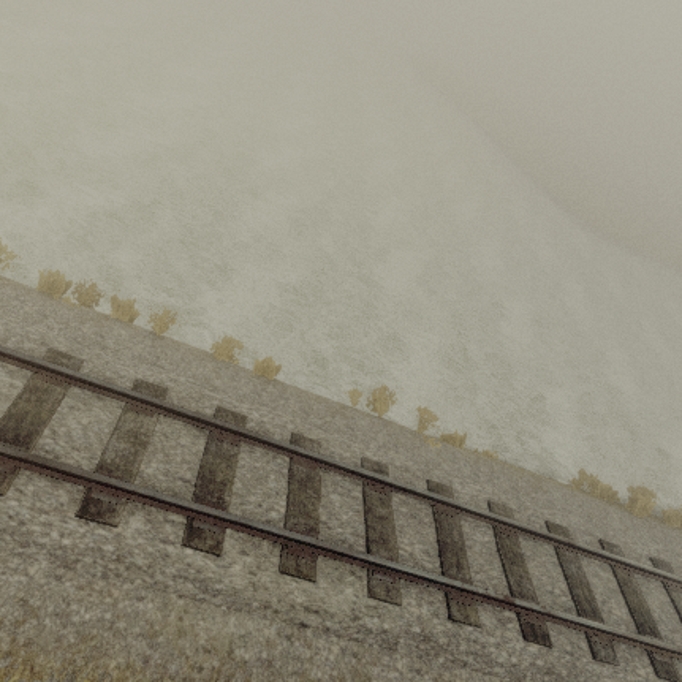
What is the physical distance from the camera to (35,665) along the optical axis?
211 inches

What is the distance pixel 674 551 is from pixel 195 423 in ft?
38.1

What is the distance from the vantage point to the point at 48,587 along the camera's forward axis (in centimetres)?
578

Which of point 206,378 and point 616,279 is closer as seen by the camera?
point 206,378

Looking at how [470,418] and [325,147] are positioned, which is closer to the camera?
[470,418]

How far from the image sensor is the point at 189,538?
6.80m

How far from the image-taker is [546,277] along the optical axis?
25227mm

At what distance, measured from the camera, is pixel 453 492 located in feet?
32.7

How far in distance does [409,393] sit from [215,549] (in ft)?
24.2

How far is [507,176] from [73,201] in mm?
33569

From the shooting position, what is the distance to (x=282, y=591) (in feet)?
23.0

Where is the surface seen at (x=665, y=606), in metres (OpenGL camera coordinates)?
(6.41, -5.26, -10.72)

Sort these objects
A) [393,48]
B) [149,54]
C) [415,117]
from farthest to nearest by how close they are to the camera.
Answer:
1. [393,48]
2. [415,117]
3. [149,54]

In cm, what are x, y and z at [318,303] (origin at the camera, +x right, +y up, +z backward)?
(-66, 110, -1427)

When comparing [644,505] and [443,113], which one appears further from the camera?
[443,113]

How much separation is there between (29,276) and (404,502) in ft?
28.4

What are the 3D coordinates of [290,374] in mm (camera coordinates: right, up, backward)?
(-1188, -742, -11568)

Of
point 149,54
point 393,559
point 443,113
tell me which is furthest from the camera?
point 443,113

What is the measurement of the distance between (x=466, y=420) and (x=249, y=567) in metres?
8.05

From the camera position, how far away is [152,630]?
19.8 feet
